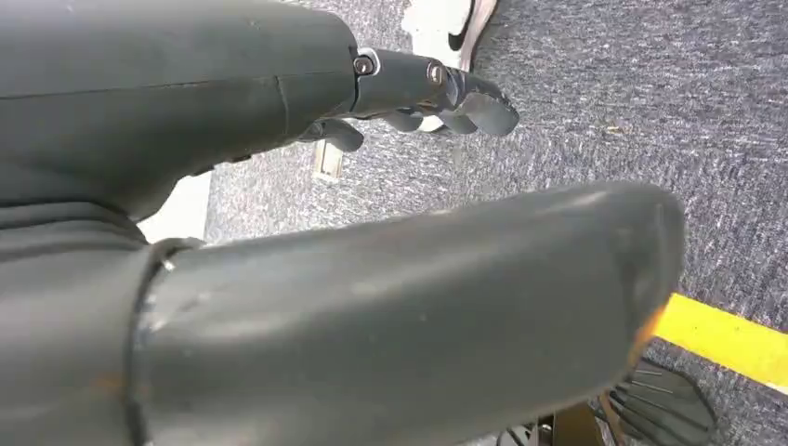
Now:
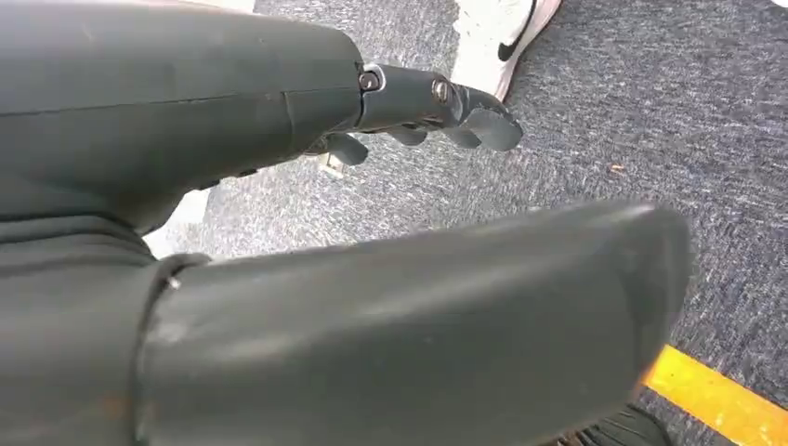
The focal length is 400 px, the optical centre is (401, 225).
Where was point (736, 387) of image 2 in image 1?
[763, 330]
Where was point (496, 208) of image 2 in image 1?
[496, 188]
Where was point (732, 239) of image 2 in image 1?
[738, 181]
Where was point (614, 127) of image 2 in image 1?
[604, 89]
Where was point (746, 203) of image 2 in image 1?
[747, 143]
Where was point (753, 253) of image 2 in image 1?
[760, 191]
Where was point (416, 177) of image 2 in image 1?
[412, 170]
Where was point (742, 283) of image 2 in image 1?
[754, 224]
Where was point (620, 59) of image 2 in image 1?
[601, 21]
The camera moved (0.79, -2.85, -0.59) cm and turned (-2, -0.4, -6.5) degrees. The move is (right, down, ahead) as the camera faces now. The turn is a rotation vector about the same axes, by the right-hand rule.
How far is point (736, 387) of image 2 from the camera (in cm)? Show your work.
Match in image 1: (763, 330)
Lens distortion: small
Corrected for the turn = (763, 330) rotated by (2, 0.4, 6.5) degrees = (751, 356)
Parallax in y = 356 - 387 = -31 px
Pixels from centre = 356 - 225 = 131 px
Depth = (focal length · move down - pixels from centre · move ahead) / parallax = (400 · (-2.85) - 131 · (-0.59)) / (-31) = (-1140 - (-77.29)) / (-31) = -1062.71 / (-31) = 34.3 cm
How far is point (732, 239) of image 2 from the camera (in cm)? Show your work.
Match in image 1: (738, 181)
Lens distortion: small
Corrected for the turn = (738, 181) rotated by (2, 0.4, 6.5) degrees = (747, 206)
Parallax in y = 206 - 239 = -33 px
Pixels from centre = 206 - 225 = -19 px
Depth = (focal length · move down - pixels from centre · move ahead) / parallax = (400 · (-2.85) - (-19) · (-0.59)) / (-33) = (-1140 - 11.21) / (-33) = -1151.21 / (-33) = 34.9 cm
